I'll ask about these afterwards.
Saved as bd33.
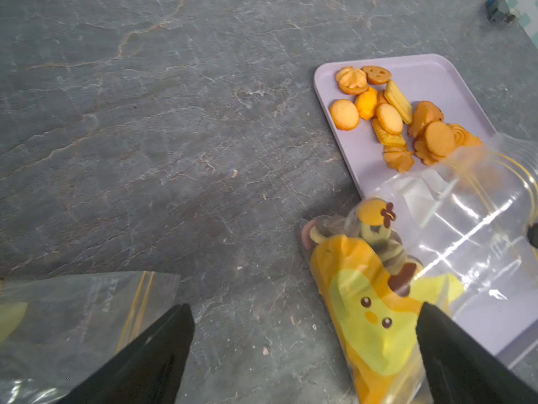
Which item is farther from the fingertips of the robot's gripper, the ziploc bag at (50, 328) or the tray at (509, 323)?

the tray

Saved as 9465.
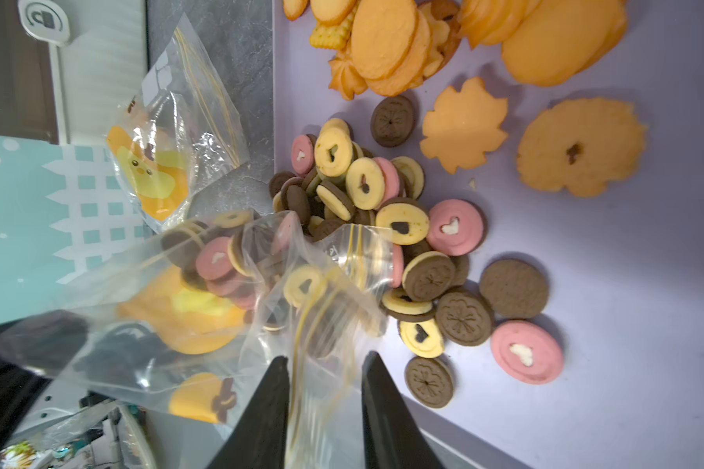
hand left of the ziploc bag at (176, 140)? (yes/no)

no

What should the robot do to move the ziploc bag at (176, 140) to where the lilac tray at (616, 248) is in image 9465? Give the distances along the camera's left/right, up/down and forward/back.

31.9 centimeters to the right, then 11.2 centimeters down, then 22.1 centimeters back

